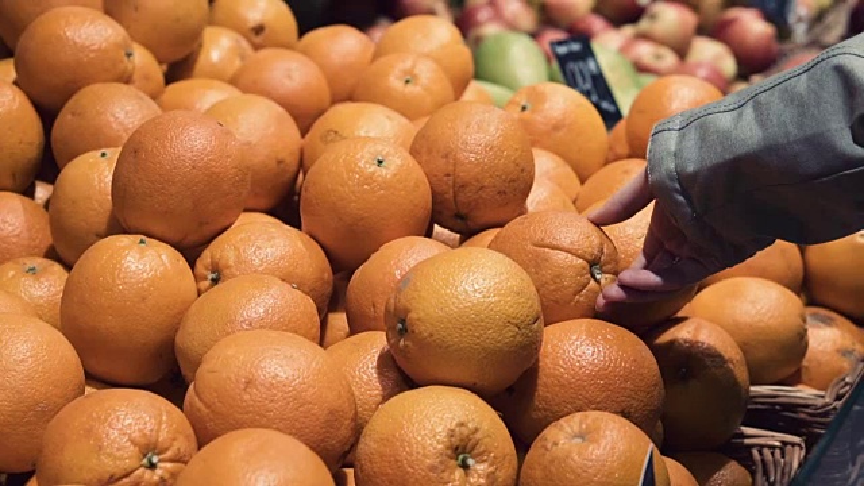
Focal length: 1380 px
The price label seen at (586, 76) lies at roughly 0.97 m from the camera.
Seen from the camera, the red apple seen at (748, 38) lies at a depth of 1.30 m.
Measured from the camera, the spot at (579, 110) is 0.81 m away.
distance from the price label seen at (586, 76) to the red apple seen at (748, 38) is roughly 0.39 m
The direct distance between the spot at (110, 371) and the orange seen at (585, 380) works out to 0.22 m.
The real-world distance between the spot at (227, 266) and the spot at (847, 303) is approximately 0.37 m.
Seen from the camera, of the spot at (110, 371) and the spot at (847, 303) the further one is the spot at (847, 303).
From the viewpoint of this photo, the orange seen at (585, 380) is 0.61 m away.
